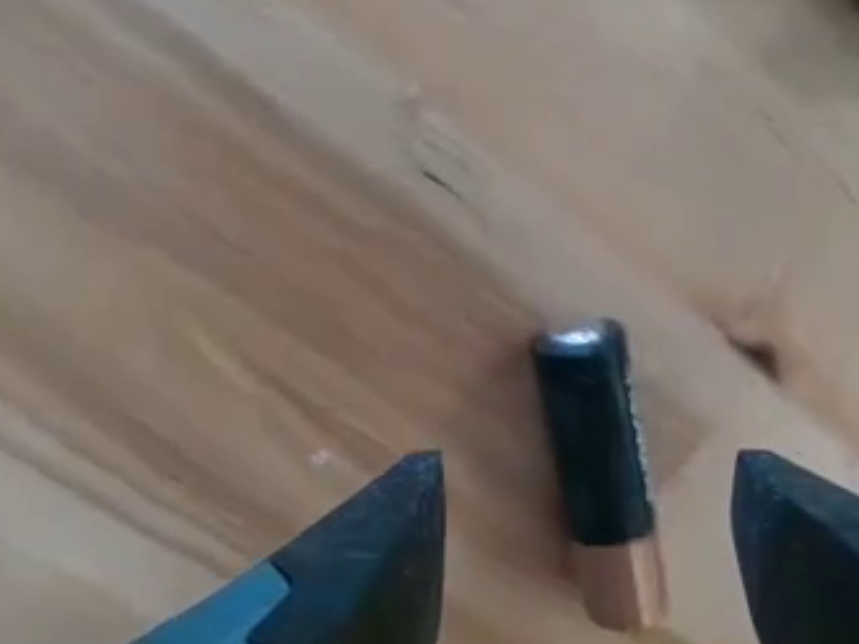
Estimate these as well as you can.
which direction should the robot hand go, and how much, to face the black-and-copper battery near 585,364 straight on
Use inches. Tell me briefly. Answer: Just 0.0 inches to the left and 0.3 inches up.
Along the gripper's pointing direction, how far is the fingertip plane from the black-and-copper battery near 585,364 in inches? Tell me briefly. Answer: Around 0.8 inches to go.
